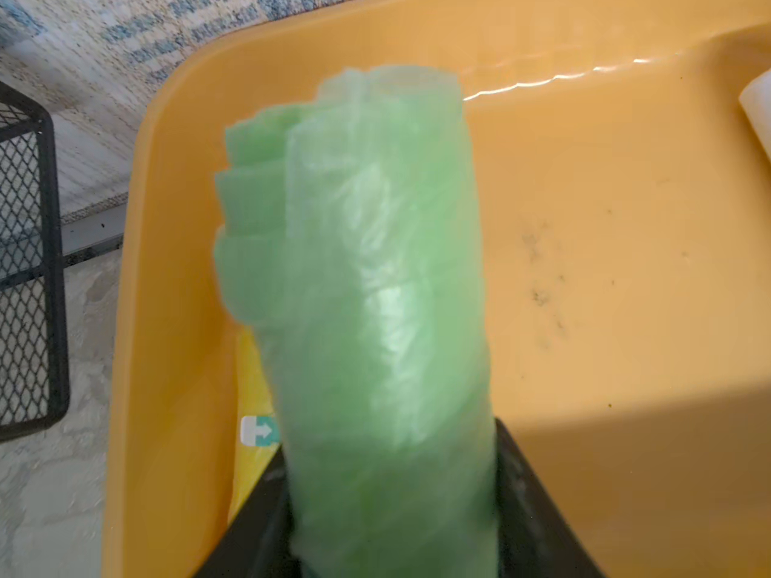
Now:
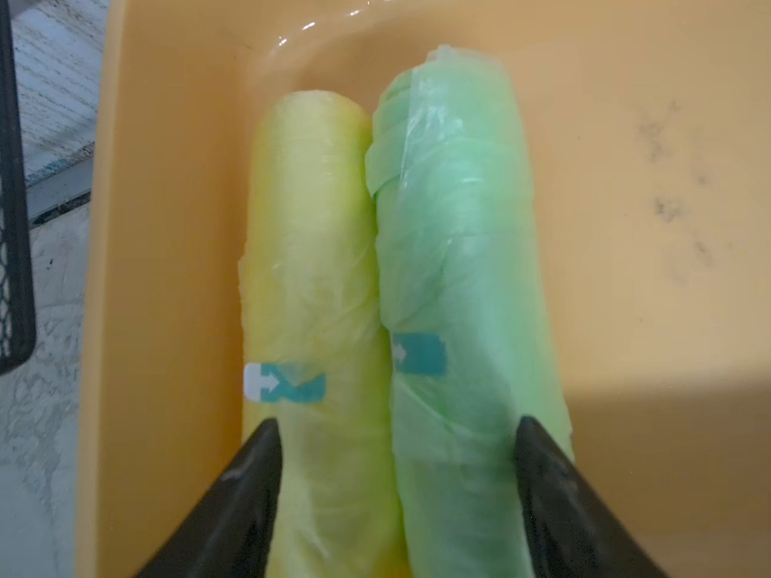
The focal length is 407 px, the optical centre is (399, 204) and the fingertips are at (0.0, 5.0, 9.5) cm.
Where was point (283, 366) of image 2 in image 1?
[274, 418]
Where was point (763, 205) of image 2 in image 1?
[597, 296]
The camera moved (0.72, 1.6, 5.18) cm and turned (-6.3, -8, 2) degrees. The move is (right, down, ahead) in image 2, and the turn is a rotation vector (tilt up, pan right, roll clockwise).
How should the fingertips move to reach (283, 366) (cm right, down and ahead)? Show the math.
Match in image 1: (274, 418)
Lens distortion: small
Without the rotation = (274, 418) rotated by (6.3, 8, -2) degrees = (345, 361)
Parallax in x = 345 - 283 = 62 px
Pixels from centre = 345 - 399 = -54 px
Depth = (focal length * move right - pixels from centre * move ahead) / parallax = (407 * 0.72 - (-54) * 5.18) / 62 = (293.04 - (-279.72)) / 62 = 572.76 / 62 = 9.2 cm
Right of the camera: about -2.6 cm
Down from the camera: about 3.5 cm
From the fingertips = (right, down, depth) - fingertips = (-2.6, 3.5, 9.2) - (0.0, 5.0, 9.5) = (-2.6, -1.5, -0.3) cm
Between the fingers? maybe
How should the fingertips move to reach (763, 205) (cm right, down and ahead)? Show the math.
Match in image 1: (597, 296)
Lens distortion: small
Without the rotation = (597, 296) rotated by (6.3, 8, -2) degrees = (671, 247)
Parallax in x = 671 - 763 = -92 px
Pixels from centre = 671 - 399 = 272 px
Depth = (focal length * move right - pixels from centre * move ahead) / parallax = (407 * 0.72 - 272 * 5.18) / (-92) = (293.04 - 1408.96) / (-92) = -1115.92 / (-92) = 12.1 cm
Right of the camera = (x - centre x) * depth / focal length = (763 - 399) * 12.1 / 407 = 10.8 cm
Down from the camera = (y - centre y) * depth / focal length = (205 - 204) * 12.1 / 407 = 0.0 cm
From the fingertips = (right, down, depth) - fingertips = (10.8, 0.0, 12.1) - (0.0, 5.0, 9.5) = (10.8, -5.0, 2.6) cm
Between the fingers? no
